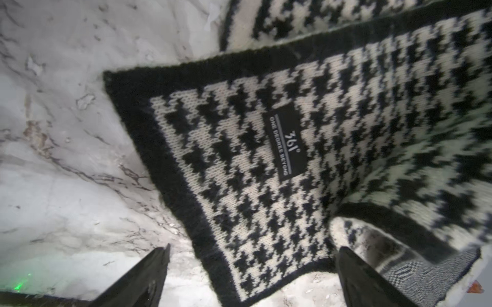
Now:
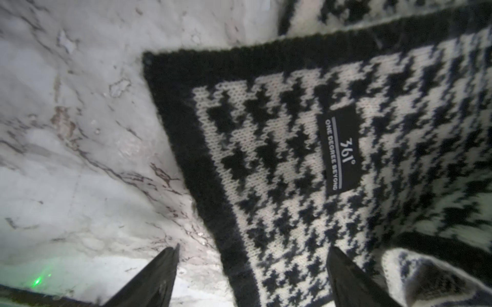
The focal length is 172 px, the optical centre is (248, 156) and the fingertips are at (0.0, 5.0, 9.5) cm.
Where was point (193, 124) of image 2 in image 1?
[153, 128]
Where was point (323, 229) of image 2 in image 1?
[282, 211]
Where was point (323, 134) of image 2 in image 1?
[269, 129]
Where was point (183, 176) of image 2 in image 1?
[149, 172]
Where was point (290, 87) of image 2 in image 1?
[235, 92]
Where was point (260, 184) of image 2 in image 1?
[219, 174]
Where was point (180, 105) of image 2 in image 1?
[140, 112]
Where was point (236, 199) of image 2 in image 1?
[199, 189]
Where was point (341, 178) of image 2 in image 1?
[290, 165]
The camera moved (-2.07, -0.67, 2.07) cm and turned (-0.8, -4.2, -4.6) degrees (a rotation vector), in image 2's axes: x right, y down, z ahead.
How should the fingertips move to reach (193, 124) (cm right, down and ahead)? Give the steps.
Same point in image 1: (153, 128)
Lens distortion: small
Corrected for the turn = (153, 128) rotated by (0.8, 4.2, 4.6) degrees = (171, 120)
Disparity in x = 171 - 193 = -22 px
Pixels from centre = 171 - 248 = -77 px
Depth = (focal length * move right - pixels from centre * move ahead) / disparity = (172 * (-2.07) - (-77) * 2.07) / (-22) = (-356.04 - (-159.39)) / (-22) = -196.65 / (-22) = 8.9 cm
Right of the camera ≈ -2.9 cm
Down from the camera ≈ -1.5 cm
Offset = (right, down, depth) - fingertips = (-2.9, -1.5, 8.9) - (0.0, 5.0, 9.5) = (-2.9, -6.5, -0.6) cm
Would closing now pinch that exact spot? no
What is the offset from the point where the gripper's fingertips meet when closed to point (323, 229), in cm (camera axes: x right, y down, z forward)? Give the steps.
Same point in image 1: (282, 211)
Lens distortion: small
Corrected for the turn = (282, 211) rotated by (0.8, 4.2, 4.6) degrees = (291, 212)
Disparity in x = 291 - 323 = -32 px
Pixels from centre = 291 - 248 = 43 px
Depth = (focal length * move right - pixels from centre * move ahead) / disparity = (172 * (-2.07) - 43 * 2.07) / (-32) = (-356.04 - 89.01) / (-32) = -445.05 / (-32) = 13.9 cm
Right of the camera ≈ 6.1 cm
Down from the camera ≈ 5.5 cm
Offset = (right, down, depth) - fingertips = (6.1, 5.5, 13.9) - (0.0, 5.0, 9.5) = (6.1, 0.5, 4.4) cm
Would closing now pinch that exact spot? no
